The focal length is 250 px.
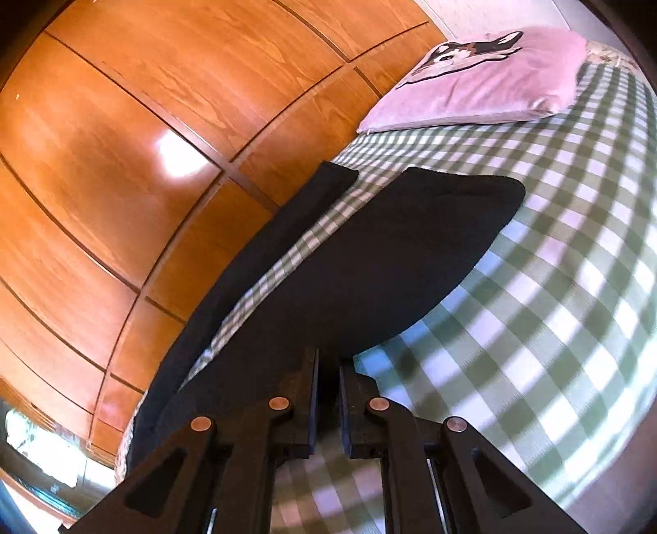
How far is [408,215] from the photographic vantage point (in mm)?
171

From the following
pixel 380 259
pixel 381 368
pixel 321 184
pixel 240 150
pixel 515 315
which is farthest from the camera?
pixel 240 150

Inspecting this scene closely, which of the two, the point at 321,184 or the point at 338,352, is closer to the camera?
the point at 338,352

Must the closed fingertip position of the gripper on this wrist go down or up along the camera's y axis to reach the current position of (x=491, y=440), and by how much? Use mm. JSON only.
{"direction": "down", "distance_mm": 24}

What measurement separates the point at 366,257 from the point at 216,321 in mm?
237

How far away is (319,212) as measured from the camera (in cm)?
30.2

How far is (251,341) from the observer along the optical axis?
0.219 meters

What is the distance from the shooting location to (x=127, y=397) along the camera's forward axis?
602mm

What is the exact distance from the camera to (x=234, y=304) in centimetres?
31.9

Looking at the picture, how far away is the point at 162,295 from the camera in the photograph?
1.771ft

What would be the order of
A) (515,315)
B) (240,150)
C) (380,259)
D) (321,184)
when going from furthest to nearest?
1. (240,150)
2. (321,184)
3. (380,259)
4. (515,315)

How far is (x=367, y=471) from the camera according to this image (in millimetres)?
94

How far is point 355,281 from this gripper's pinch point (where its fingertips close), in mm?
56

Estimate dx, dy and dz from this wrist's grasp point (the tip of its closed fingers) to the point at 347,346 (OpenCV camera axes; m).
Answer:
(0.009, -0.001, 0.010)

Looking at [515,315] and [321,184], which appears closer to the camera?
[515,315]

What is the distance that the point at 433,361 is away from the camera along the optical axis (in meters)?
0.110

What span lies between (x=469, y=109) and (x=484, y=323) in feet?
0.814

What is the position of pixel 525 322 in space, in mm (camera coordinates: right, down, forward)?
(86, 17, 86)

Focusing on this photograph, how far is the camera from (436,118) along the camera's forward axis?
0.798 ft

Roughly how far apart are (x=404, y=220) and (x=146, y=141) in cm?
56.8

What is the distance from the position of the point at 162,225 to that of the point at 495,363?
0.621 metres

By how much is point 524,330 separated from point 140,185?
2.149ft

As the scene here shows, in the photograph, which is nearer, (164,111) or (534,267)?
(534,267)

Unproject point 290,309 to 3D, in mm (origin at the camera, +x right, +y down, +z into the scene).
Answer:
(-32, 21, 204)

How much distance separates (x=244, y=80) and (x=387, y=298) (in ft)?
1.863

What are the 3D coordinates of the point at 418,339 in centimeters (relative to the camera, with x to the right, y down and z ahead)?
(4.6, 2.8, 12.3)

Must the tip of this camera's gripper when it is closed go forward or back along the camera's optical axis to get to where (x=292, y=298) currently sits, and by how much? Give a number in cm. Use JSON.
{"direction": "forward", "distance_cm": 8.2}
